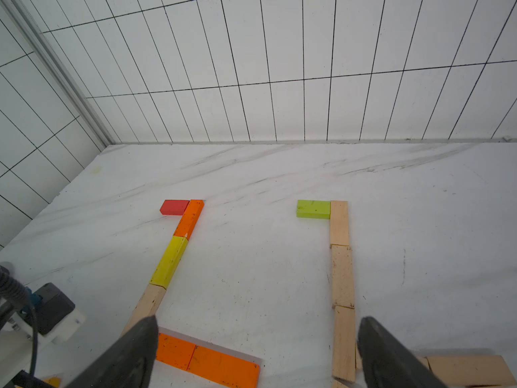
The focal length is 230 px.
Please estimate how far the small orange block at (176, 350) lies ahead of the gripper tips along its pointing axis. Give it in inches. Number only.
5

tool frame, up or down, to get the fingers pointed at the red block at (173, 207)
down

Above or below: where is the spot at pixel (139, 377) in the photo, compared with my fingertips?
below

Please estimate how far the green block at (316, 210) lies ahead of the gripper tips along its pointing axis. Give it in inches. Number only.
12

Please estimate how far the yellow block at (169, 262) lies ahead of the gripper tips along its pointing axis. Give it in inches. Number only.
9

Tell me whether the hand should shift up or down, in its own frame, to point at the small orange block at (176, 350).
down

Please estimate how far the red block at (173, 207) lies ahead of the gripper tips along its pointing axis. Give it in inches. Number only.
14

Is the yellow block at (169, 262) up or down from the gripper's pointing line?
down

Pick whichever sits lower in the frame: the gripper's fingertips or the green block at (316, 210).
the gripper's fingertips

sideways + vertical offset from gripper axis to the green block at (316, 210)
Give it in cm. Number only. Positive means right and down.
[11, 11]

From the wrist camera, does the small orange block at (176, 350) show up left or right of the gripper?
left

